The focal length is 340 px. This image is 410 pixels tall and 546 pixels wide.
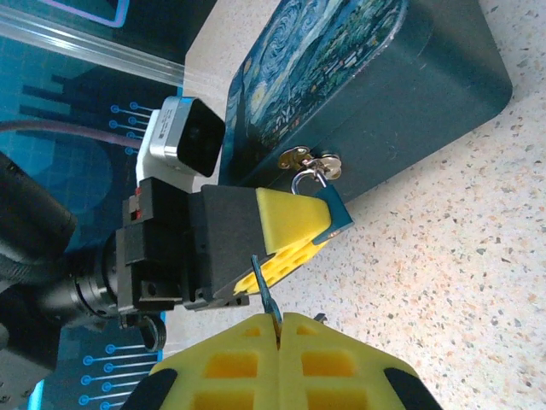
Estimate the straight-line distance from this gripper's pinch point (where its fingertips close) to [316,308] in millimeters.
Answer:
193

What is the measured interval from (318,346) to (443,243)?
0.478 feet

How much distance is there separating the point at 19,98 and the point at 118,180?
242mm

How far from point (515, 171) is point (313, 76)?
0.357ft

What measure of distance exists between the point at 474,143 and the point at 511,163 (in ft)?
0.075

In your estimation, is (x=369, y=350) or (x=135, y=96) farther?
(x=135, y=96)

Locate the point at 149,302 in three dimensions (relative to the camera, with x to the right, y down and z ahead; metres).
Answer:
(-0.061, 0.046, 0.163)

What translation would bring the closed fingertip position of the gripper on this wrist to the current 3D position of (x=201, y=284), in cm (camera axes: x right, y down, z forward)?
(-4.0, 0.5, 8.3)

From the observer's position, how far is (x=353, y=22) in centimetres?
14.2

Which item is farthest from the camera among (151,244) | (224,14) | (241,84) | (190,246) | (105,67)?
(105,67)

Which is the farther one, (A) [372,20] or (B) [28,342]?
(B) [28,342]

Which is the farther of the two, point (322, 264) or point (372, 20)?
point (322, 264)

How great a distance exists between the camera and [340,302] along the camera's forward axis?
253 millimetres

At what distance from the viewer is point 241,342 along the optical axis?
74mm

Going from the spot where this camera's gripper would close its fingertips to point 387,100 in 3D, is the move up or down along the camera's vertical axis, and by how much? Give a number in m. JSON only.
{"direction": "up", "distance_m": 0.081}

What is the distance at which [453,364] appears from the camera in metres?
0.176

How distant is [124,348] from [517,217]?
29.48 inches

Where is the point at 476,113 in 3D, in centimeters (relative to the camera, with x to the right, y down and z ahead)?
(9.2, -4.3, 15.1)

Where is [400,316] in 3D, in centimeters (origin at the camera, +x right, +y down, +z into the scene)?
(7.9, 6.7, 20.7)

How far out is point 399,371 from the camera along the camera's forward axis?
0.062 metres

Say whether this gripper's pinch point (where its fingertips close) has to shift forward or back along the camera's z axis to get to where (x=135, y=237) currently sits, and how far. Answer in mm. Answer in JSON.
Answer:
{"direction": "forward", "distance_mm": 69}

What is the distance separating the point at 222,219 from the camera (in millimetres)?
174

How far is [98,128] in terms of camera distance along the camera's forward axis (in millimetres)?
735

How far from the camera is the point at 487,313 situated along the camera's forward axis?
0.541 feet

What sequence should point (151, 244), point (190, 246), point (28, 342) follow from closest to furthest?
point (151, 244) → point (190, 246) → point (28, 342)

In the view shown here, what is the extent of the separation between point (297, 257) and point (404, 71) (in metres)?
0.104

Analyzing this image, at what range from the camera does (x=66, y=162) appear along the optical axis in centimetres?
69.2
